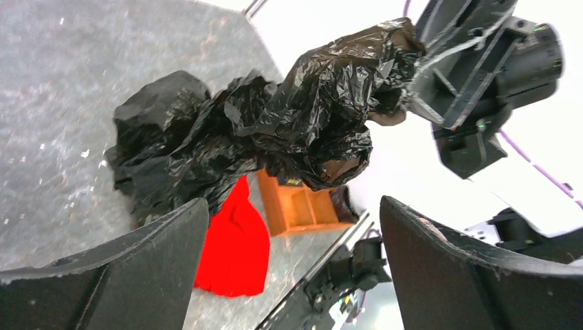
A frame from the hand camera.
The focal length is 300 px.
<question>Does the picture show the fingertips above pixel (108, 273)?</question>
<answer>Yes.</answer>
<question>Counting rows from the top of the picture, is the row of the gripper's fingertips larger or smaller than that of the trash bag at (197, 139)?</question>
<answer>The row number is larger for the gripper's fingertips.</answer>
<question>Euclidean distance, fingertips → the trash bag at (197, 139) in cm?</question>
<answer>That's about 10.0 cm.</answer>
